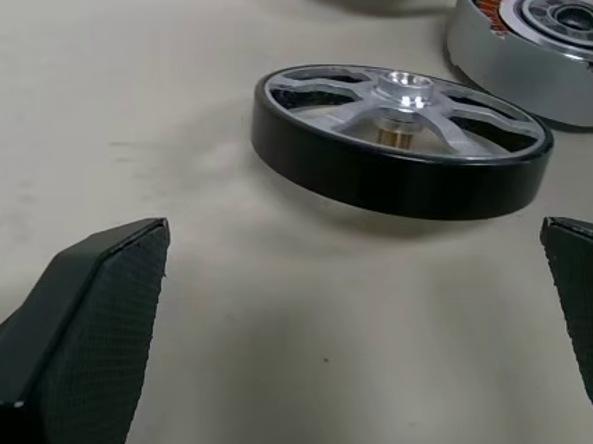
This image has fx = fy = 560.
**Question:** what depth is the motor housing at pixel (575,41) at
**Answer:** 19.3 centimeters.

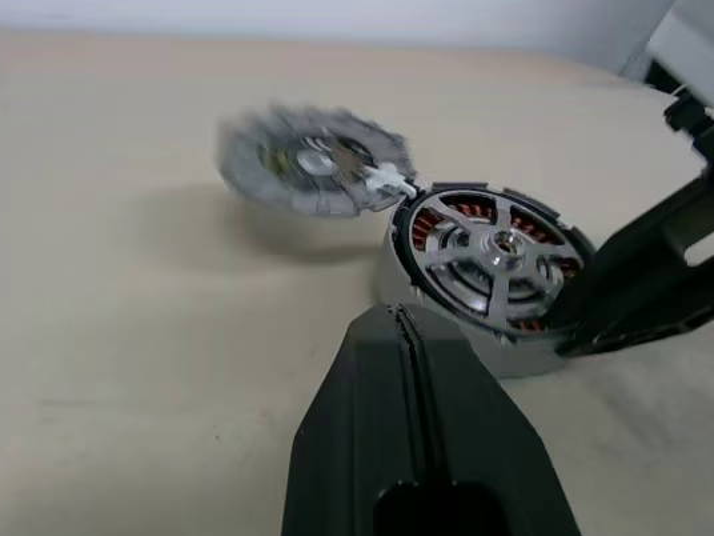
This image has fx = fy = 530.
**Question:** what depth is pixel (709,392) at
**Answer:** 20.3 centimeters.

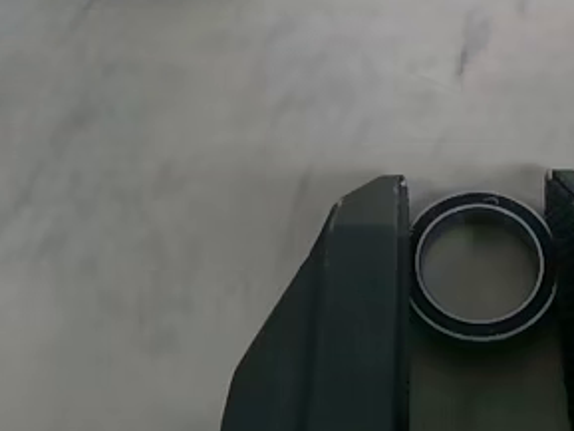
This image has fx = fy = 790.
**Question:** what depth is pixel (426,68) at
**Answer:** 11.3 centimeters.

